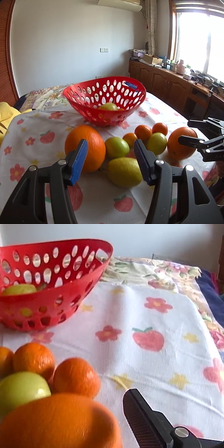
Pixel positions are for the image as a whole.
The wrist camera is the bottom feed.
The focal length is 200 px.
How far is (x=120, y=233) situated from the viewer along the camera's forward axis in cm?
190.1

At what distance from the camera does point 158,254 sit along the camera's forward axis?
199.5 centimetres

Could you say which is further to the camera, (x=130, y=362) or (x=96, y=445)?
(x=130, y=362)

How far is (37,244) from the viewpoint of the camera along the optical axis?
355 millimetres

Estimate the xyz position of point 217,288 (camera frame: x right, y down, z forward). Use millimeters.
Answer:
(720, -297, 1201)

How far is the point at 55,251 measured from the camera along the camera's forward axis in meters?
0.363

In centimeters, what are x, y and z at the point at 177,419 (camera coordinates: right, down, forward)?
(7.3, 8.5, 19.4)

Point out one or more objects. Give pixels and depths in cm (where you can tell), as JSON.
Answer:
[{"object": "basket", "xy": [87, 270]}, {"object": "cloth", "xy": [160, 314], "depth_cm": 34.5}]

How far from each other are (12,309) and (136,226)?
6.496ft

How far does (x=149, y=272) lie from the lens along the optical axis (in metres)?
1.198

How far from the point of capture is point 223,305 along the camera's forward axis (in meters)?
1.007

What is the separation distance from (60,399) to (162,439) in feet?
0.219

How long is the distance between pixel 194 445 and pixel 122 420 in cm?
12.8

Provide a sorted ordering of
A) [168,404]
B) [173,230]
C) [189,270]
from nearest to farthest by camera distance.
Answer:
[168,404] < [189,270] < [173,230]

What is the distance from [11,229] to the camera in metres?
1.908

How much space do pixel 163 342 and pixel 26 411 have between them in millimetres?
220

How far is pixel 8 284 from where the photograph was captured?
33.6cm

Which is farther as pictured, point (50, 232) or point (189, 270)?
point (50, 232)
